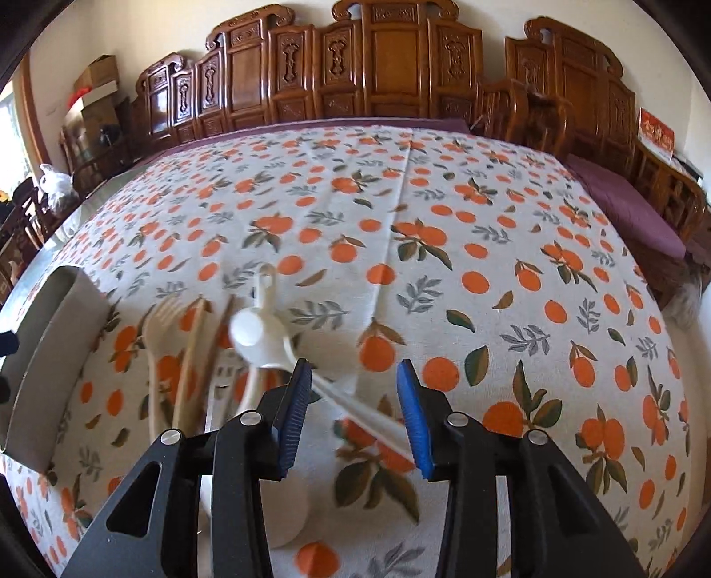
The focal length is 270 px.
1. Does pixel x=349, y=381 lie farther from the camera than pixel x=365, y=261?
No
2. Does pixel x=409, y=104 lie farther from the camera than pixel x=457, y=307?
Yes
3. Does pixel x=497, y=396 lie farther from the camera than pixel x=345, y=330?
No
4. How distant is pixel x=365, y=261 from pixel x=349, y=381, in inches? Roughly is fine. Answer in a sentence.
That's roughly 4 in.
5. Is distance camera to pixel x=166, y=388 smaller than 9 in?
Yes
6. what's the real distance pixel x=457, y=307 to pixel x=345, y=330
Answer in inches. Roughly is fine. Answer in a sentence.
The distance is about 3 in.
